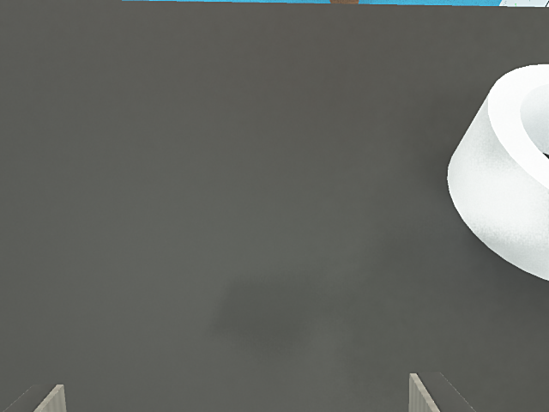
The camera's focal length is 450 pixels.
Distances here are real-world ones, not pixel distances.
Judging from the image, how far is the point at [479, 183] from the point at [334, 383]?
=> Around 11.6 centimetres, point to point.
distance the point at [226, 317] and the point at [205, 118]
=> Somewhere around 12.2 centimetres.
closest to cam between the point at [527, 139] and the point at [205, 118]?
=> The point at [527, 139] is closest.
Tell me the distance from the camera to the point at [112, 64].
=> Maybe 28.0 centimetres.
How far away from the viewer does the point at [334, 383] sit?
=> Roughly 17.4 centimetres.
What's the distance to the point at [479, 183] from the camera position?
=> The point at [479, 183] sits about 21.3 centimetres away.
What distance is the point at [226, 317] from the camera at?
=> About 18.7 centimetres.
